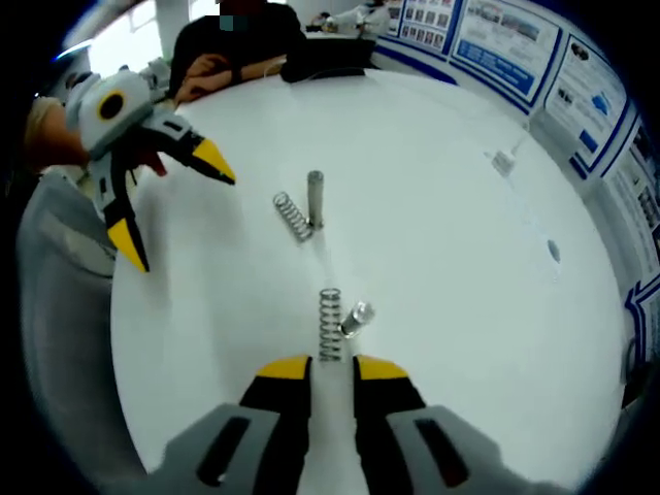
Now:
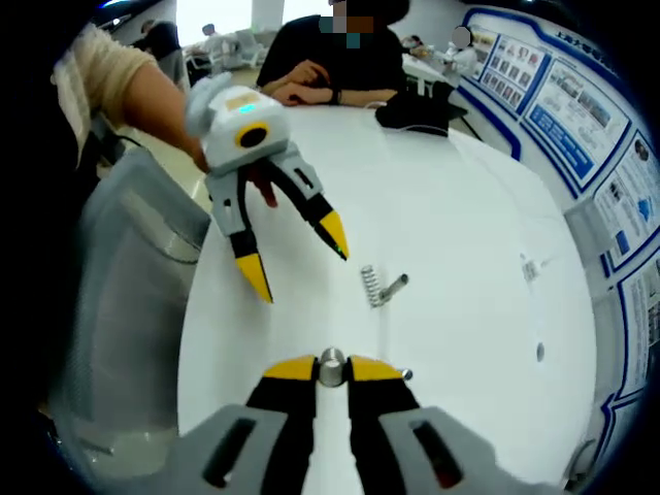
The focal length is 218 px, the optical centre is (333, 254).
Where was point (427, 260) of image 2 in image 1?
[362, 172]
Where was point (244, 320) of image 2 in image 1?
[159, 306]
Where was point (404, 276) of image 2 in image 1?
[315, 173]
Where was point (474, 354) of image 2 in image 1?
[471, 265]
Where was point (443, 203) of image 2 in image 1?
[369, 121]
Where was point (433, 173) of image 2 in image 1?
[351, 102]
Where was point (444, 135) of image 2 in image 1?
[361, 74]
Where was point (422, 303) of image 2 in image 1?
[370, 219]
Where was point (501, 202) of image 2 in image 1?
[440, 113]
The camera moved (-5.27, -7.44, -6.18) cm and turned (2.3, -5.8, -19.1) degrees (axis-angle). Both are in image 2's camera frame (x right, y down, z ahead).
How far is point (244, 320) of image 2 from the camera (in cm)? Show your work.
Same point in image 1: (159, 306)
Lens distortion: too large to triangulate
Depth ≈ 22.7 cm
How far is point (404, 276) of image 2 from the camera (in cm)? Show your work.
Same point in image 1: (315, 173)
Lens distortion: small
With the camera's turn undone = (315, 173) rotated by (-2.3, 5.8, 19.1) degrees = (363, 185)
Disparity in y = 185 - 276 = -91 px
Pixels from centre = 185 - 254 = -69 px
Depth = (focal length × move down - pixels from centre × move ahead) / disparity = (218 × (-7.44) - (-69) × (-6.18)) / (-91) = (-1621.92 - 426.42) / (-91) = -2048.34 / (-91) = 22.5 cm
